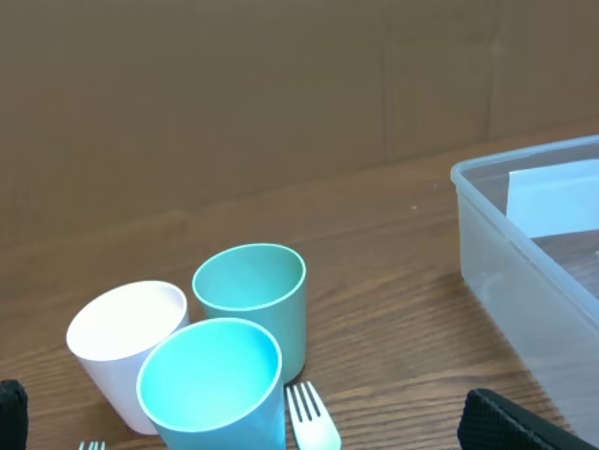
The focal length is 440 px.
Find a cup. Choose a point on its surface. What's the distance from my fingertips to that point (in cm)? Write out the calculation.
Where the fingertips would meet: pixel (243, 403), depth ~ 9.5 cm
Cup: pixel (124, 322), depth ~ 30.2 cm
Ahead = object depth - fingertip depth = 30.2 - 9.5 = 20.7 cm
Right of the fingertips ~ -8.3 cm
Down from the fingertips ~ 1.8 cm
Distance = sqrt(ahead**2 + right**2 + down**2) = sqrt(20.7**2 + (-8.3)**2 + 1.8**2) = 22.4 cm
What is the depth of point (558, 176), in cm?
33.5
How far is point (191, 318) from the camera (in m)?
0.40
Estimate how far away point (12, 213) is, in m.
0.59
